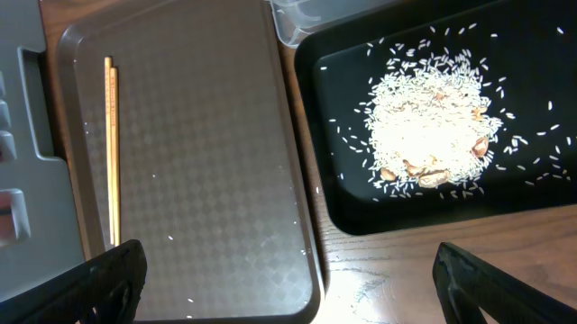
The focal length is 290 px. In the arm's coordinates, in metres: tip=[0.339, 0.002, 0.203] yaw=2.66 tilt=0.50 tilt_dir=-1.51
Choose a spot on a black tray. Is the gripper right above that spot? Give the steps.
Black tray: at (334, 193)
Going straight down, the gripper lands at: (343, 194)
Offset right in the picture ≈ -0.009 m
Offset up in the picture ≈ 0.001 m
Picture right, in the arm's axes = (cos(yaw), sin(yaw)) = (cos(2.66), sin(2.66)) = (-0.886, 0.463)
Picture up, in the arm's axes = (-sin(yaw), cos(yaw)) = (-0.463, -0.886)
Move = offset right × picture right + offset up × picture up = -0.009 × (-0.886, 0.463) + 0.001 × (-0.463, -0.886) = (0.008, -0.005) m
Target = tip + move = (0.339, 0.002) + (0.008, -0.005) = (0.347, -0.003) m
Distance to move = √(0.008² + (-0.005)²) = 0.009 m
Lined up (within 0.02 m)? 0.009 < 0.02, so yes
